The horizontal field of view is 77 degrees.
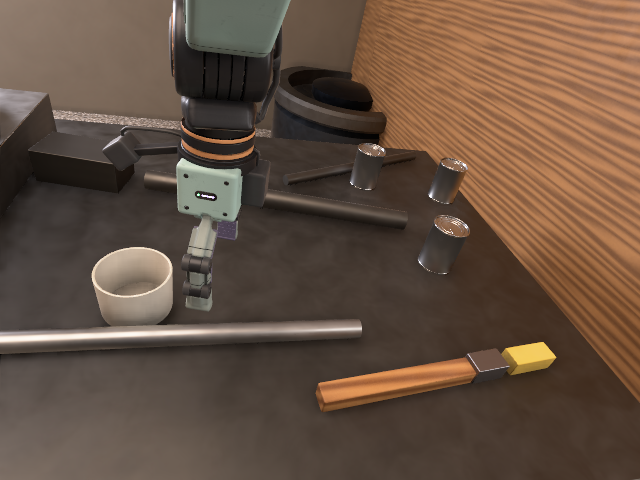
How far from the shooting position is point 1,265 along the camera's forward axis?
54.8cm

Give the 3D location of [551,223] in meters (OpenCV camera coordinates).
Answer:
(0.683, -0.049, 1.193)

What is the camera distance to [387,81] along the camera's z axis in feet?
7.698

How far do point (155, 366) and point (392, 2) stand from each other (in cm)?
244.4

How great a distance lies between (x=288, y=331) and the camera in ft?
1.701

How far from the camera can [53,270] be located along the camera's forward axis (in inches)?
21.93

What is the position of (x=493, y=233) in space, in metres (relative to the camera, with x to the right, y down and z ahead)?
(0.364, -0.014, 0.847)

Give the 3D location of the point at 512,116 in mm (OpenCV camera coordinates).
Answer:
(647, -415, 1358)

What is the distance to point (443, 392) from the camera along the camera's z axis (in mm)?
515

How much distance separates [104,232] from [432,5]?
73.01 inches

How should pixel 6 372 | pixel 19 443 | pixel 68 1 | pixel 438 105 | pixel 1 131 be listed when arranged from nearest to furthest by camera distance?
pixel 19 443 < pixel 6 372 < pixel 1 131 < pixel 438 105 < pixel 68 1

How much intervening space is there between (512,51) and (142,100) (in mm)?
2414

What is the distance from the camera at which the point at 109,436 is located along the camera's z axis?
1.323 ft

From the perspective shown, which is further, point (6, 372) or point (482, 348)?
point (482, 348)

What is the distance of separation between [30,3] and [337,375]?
117.20 inches

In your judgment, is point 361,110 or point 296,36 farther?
point 296,36

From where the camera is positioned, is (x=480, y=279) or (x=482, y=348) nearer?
(x=482, y=348)

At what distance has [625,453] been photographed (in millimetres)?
493

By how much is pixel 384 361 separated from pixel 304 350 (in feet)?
0.353

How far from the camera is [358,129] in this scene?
7.595 feet

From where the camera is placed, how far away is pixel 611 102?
3.348 feet

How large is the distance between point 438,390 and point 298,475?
0.209 m

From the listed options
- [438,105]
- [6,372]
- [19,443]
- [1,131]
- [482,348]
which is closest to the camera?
[19,443]
